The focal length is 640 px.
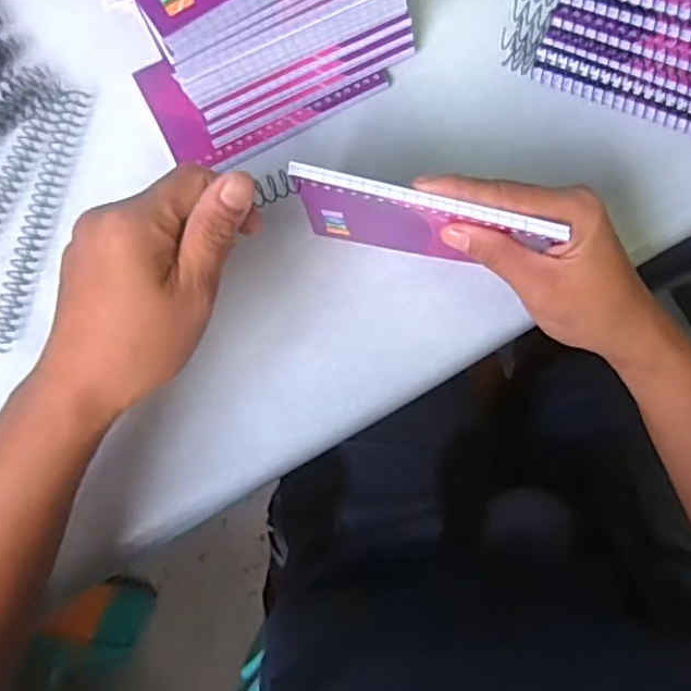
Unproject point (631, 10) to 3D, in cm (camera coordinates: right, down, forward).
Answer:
(14.4, -16.9, 29.0)

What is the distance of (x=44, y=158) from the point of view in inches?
15.58

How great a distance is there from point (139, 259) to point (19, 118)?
7.53 inches

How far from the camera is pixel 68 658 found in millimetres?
1162

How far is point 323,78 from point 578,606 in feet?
1.091

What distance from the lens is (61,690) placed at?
115.4 centimetres

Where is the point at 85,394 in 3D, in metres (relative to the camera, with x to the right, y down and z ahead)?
(-0.103, 0.017, 0.284)

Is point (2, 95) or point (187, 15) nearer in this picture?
point (187, 15)

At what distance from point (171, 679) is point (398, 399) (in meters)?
1.000

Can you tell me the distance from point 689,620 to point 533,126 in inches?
11.00

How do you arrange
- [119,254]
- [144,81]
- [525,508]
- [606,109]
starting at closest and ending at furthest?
[119,254]
[606,109]
[144,81]
[525,508]

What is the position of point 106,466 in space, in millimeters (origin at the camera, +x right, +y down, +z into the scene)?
(-123, 60, 373)

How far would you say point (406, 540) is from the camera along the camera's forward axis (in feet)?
1.456

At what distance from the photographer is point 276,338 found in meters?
0.366

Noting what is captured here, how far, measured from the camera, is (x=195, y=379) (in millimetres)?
373

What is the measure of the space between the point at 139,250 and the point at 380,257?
138 mm

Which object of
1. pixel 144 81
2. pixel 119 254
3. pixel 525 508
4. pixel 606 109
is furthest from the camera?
pixel 525 508

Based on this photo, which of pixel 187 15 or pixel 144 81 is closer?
pixel 187 15

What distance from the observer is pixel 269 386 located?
36.5 centimetres

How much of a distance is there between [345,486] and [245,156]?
0.243 meters

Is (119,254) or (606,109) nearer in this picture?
(119,254)

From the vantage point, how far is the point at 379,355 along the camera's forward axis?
0.361m

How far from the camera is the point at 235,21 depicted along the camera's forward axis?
0.302 meters
